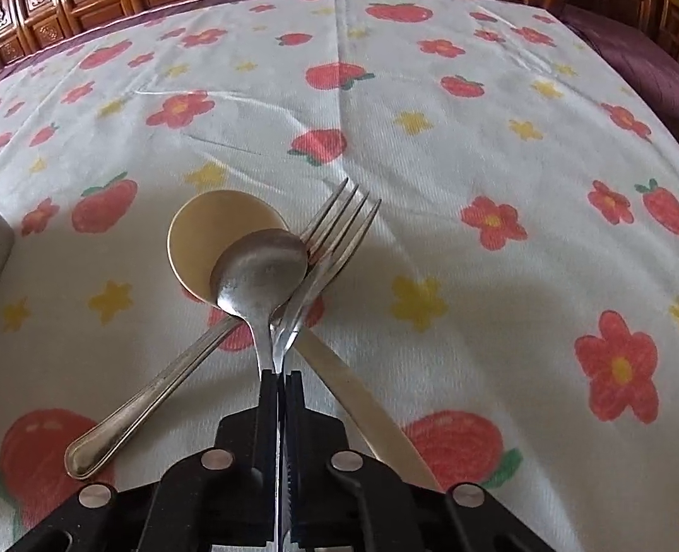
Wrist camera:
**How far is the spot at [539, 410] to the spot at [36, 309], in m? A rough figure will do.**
0.25

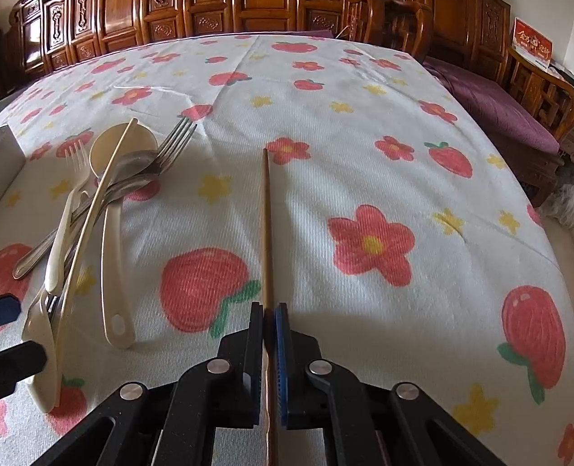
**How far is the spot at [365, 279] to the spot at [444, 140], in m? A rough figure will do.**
0.20

